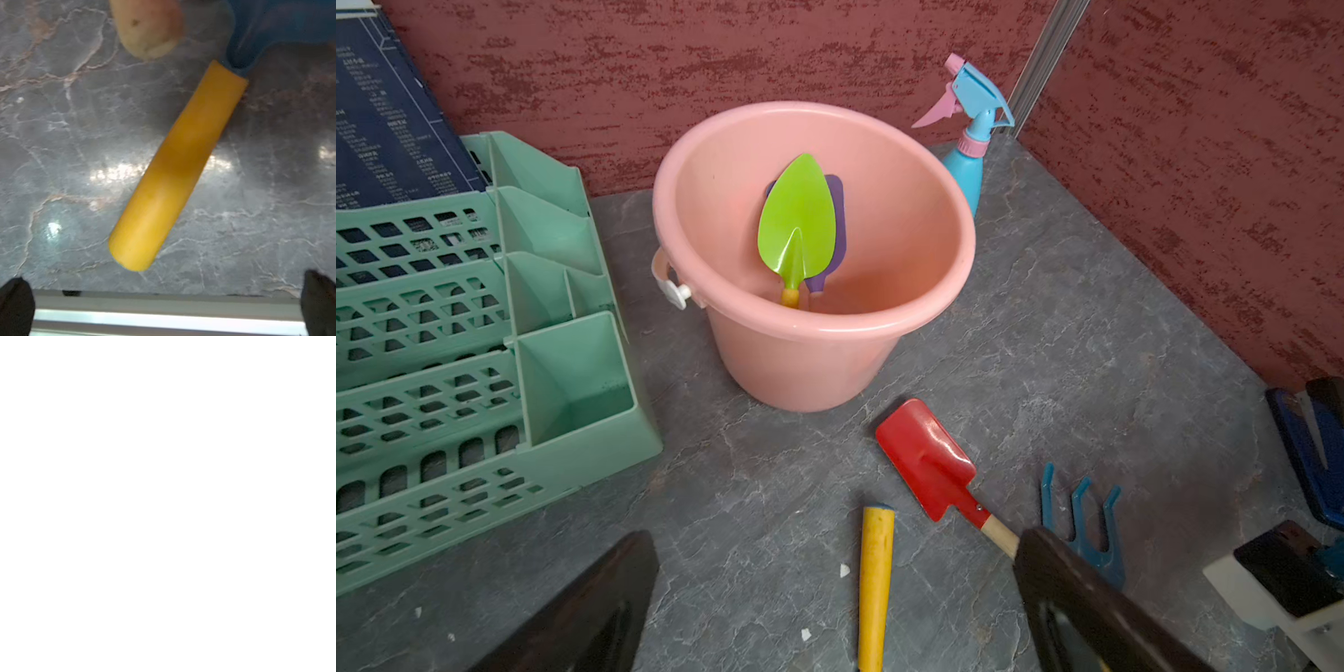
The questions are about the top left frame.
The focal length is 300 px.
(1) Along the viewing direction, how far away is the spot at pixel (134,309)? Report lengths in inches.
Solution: 7.8 in.
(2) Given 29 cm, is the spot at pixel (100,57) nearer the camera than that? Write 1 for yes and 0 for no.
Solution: 1
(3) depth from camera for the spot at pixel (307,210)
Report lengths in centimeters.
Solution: 14.7 cm.
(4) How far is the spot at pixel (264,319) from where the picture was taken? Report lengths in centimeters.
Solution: 17.7 cm.
